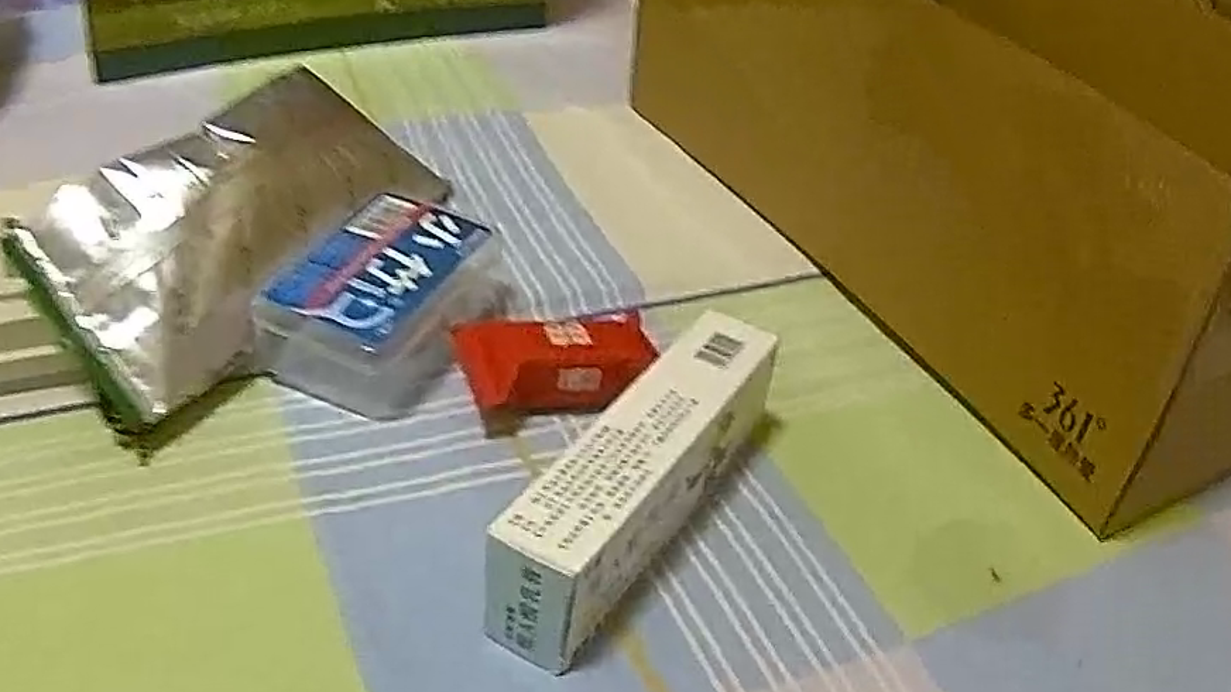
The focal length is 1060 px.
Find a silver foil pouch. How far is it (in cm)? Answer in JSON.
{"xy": [208, 233], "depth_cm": 34.2}
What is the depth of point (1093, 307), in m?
0.285
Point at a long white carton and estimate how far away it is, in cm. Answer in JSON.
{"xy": [634, 494], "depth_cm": 26.3}
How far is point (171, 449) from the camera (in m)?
0.329
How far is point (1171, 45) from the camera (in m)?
0.402
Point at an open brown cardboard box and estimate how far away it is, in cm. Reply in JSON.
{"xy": [998, 184], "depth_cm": 30.7}
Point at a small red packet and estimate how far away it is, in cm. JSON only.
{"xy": [556, 363], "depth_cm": 33.5}
